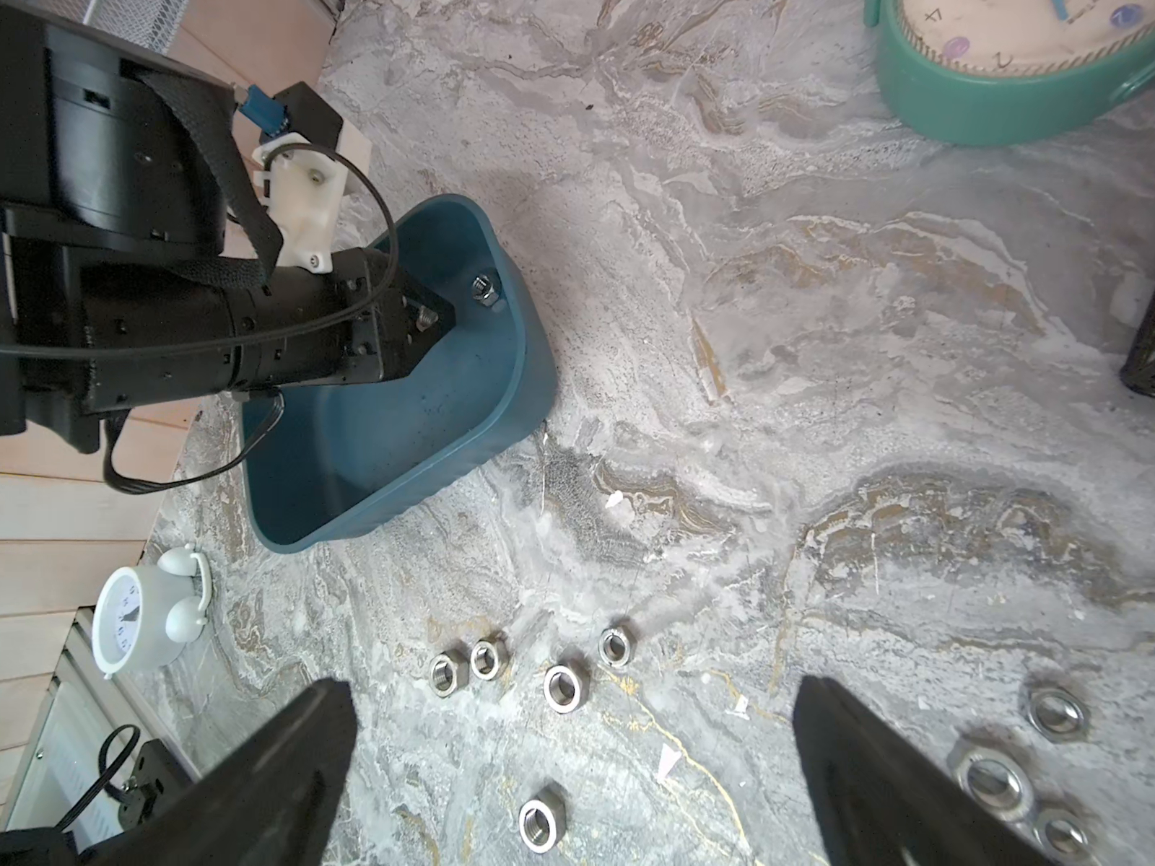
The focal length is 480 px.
Of the white alarm clock located at (151, 608) or the mint-green clock located at (988, 70), which would a right-moving sweep hit last? the mint-green clock
If this image were rotated a full 360 degrees, on which side of the white alarm clock located at (151, 608) would the mint-green clock located at (988, 70) be, left or right? right
If a second camera were placed far out along the first camera's view direction, facing back at it, which object would it see as more distant, the white alarm clock located at (151, 608) or the mint-green clock located at (988, 70)? the mint-green clock
